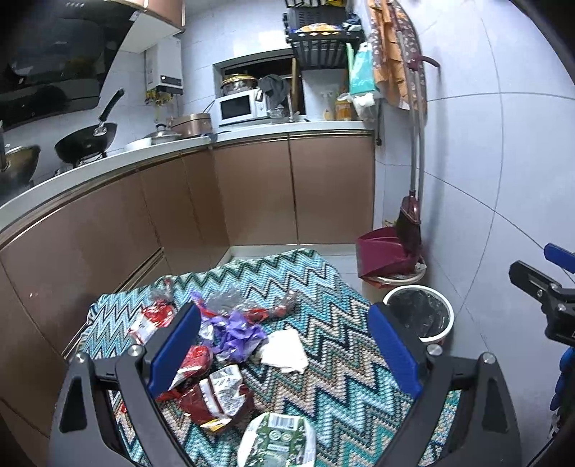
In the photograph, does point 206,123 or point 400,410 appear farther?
point 206,123

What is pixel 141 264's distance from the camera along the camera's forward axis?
64.4 centimetres

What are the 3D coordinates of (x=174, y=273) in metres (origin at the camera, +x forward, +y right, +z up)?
(0.836, -0.462, -0.134)

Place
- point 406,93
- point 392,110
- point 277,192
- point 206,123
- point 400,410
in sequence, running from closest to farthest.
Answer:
1. point 400,410
2. point 406,93
3. point 392,110
4. point 277,192
5. point 206,123

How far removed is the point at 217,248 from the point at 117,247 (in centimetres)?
71.4

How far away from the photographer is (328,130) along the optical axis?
1012 millimetres

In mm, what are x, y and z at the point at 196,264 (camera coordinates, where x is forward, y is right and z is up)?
(1015, -430, -111)

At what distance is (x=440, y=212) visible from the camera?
65.8 centimetres

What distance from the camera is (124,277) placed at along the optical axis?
1.830 feet

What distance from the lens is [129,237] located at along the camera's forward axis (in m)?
0.590

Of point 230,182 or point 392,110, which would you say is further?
point 230,182

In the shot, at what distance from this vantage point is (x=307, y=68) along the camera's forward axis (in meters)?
1.256

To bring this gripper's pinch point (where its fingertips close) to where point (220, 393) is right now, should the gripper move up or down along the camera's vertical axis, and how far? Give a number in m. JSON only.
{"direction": "down", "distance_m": 0.156}

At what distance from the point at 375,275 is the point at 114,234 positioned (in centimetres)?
85.8

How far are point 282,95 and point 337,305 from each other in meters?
1.403

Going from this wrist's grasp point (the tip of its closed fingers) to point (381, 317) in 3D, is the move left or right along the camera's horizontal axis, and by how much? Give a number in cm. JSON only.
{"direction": "right", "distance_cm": 4.7}

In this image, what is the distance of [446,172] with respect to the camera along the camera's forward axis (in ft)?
1.899

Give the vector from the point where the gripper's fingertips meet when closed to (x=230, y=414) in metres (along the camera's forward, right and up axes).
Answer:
(0.069, -0.065, -0.172)

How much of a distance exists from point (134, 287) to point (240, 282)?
16.84 inches

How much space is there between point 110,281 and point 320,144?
1.091m

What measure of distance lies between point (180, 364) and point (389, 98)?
1014mm

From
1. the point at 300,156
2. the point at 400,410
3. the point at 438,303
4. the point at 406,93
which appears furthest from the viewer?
the point at 300,156

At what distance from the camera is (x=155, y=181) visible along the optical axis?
0.709 m

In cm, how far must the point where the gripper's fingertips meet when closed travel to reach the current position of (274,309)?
23.7

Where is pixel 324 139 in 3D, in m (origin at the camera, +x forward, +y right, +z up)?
(1.038, 0.204, 0.528)

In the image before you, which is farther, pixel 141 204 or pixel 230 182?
pixel 230 182

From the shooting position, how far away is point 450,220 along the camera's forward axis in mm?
585
